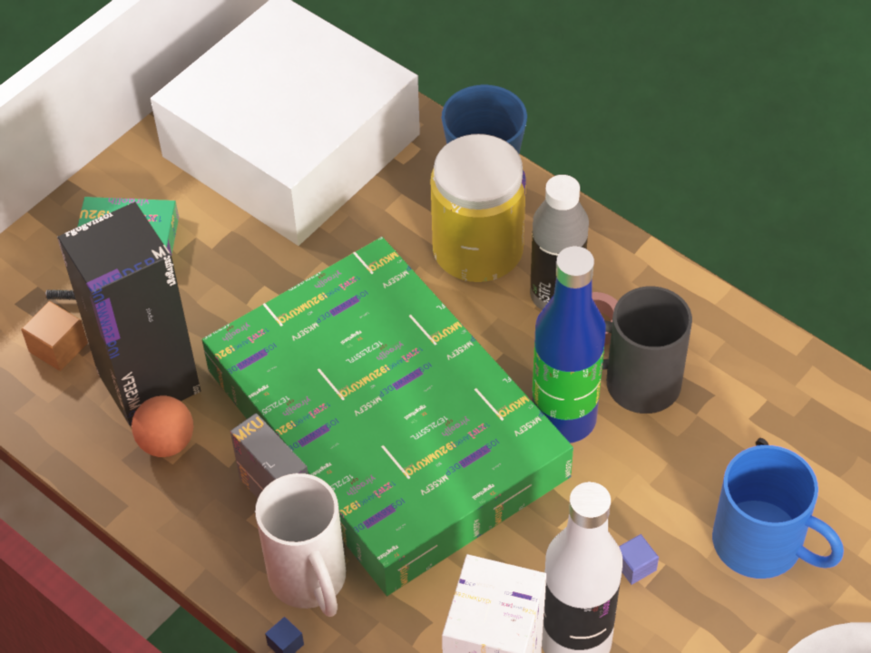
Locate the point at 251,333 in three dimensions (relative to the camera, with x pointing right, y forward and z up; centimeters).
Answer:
(-16.7, 166.9, -0.6)

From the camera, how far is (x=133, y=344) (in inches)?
62.54

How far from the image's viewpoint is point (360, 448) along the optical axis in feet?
5.235

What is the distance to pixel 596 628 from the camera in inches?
57.77

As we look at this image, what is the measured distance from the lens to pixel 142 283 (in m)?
1.535

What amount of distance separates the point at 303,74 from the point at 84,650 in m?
0.771

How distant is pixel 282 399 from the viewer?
162.7 centimetres

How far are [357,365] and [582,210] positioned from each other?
24.7cm

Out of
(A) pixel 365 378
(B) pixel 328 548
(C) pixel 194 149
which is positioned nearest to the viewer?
(B) pixel 328 548

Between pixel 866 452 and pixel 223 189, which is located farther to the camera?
pixel 223 189

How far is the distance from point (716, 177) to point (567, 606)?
1.708 meters

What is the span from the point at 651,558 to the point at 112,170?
2.262 ft

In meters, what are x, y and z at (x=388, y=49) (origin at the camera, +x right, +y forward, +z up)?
(-0.082, 3.223, 0.487)

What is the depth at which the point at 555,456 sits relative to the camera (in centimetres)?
158.7

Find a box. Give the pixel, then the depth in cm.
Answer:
(131, 308), 155.1 cm

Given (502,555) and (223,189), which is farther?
(223,189)

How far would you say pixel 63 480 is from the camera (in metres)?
1.643

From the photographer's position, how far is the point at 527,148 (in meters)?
3.084

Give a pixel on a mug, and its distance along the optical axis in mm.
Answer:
(307, 561), 1499 mm
